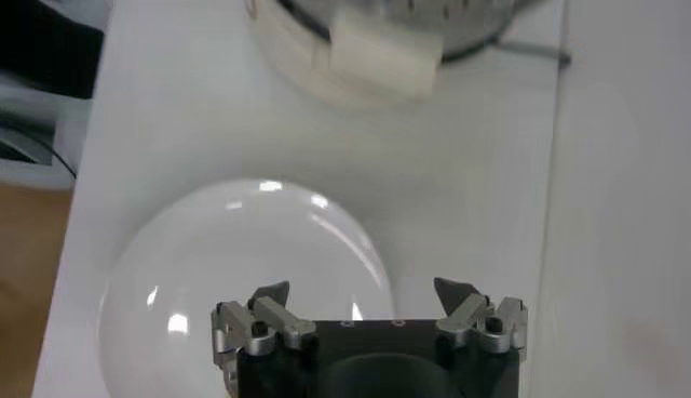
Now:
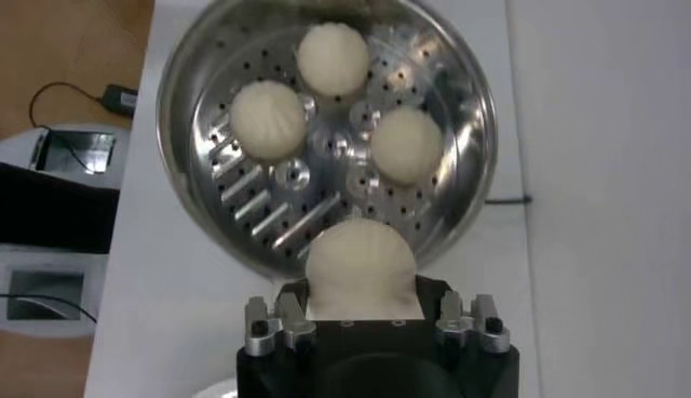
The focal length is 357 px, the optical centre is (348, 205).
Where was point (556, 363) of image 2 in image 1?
[564, 222]
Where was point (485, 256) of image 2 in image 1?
[512, 115]
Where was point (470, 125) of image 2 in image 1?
out of view
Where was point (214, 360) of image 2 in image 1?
[223, 169]
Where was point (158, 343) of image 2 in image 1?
[162, 141]
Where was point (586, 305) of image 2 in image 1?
[613, 159]
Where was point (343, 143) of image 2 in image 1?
out of view
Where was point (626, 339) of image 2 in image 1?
[654, 181]
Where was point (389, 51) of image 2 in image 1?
out of view
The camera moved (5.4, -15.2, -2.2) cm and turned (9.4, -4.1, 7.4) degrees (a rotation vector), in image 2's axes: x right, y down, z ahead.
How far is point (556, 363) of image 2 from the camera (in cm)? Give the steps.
Match in image 1: (564, 222)
Lens distortion: small
Corrected for the turn = (564, 222) rotated by (-9.4, 4.1, -7.4) degrees = (609, 252)
Disparity in y = 252 − 363 = -111 px
Pixels from centre = 252 − 205 = 47 px
Depth = (focal length × move down − pixels from centre × move ahead) ÷ disparity = (357 × (-15.2) − 47 × (-2.2)) ÷ (-111) = (-5426.4 − (-103.4)) ÷ (-111) = -5323 ÷ (-111) = 48.0 cm
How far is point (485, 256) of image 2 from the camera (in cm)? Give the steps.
Match in image 1: (512, 115)
Lens distortion: small
Corrected for the turn = (512, 115) rotated by (-9.4, 4.1, -7.4) degrees = (529, 151)
Disparity in y = 151 − 256 = -105 px
Pixels from centre = 151 − 205 = -54 px
Depth = (focal length × move down − pixels from centre × move ahead) ÷ disparity = (357 × (-15.2) − (-54) × (-2.2)) ÷ (-105) = (-5426.4 − 118.8) ÷ (-105) = -5545.2 ÷ (-105) = 52.8 cm
